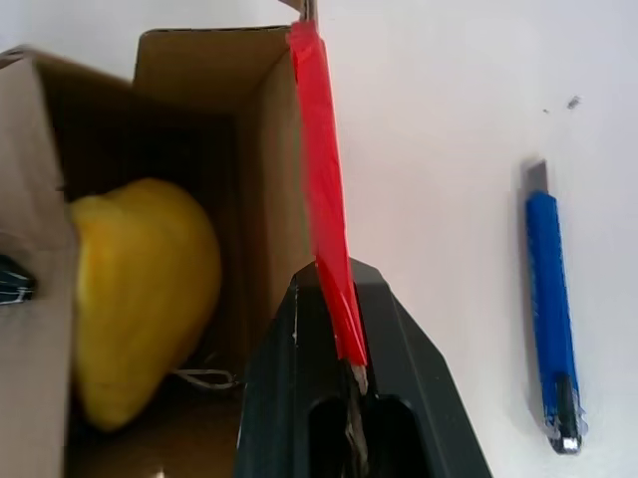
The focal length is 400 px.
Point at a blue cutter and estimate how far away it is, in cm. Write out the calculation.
Position in the image: (552, 318)
Endpoints: (534, 191), (569, 453)
Size in the image = sqrt((569 - 534)^2 + (453 - 191)^2) = 264 px
Real size ≈ 12.4 cm
Depth = focal length * real size / size in the image = 400 * 12.4 / 264 = 18.8 cm
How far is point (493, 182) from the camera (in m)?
0.198
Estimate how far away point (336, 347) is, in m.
0.061
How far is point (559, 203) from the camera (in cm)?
19.3
